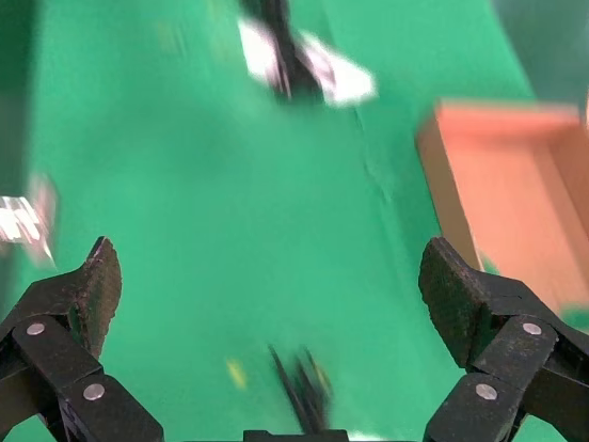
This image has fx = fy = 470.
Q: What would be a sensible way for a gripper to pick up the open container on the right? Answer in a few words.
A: Pinch one of its side walls.
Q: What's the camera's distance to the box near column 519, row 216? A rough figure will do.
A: approximately 0.51 m
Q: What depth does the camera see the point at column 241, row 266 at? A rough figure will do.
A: approximately 0.40 m
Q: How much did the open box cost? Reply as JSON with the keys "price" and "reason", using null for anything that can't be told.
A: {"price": null, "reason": "The photo doesn't show what the box cost."}
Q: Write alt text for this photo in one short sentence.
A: A blurry view between two black gripper fingers shows a green surface with an open box on the right.
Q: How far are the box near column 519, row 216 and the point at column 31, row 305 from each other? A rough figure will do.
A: approximately 0.51 m
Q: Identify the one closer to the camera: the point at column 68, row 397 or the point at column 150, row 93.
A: the point at column 68, row 397
